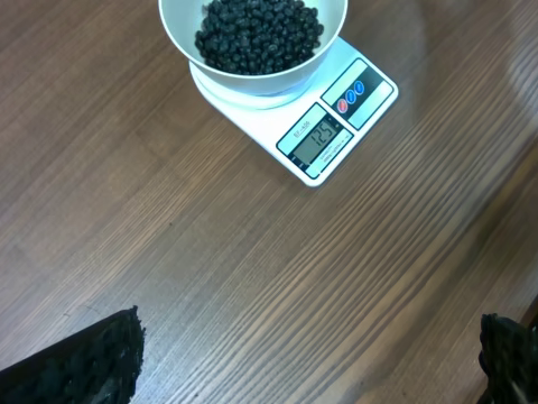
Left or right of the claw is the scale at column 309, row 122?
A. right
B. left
B
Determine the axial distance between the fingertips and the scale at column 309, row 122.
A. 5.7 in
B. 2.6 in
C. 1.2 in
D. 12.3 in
D
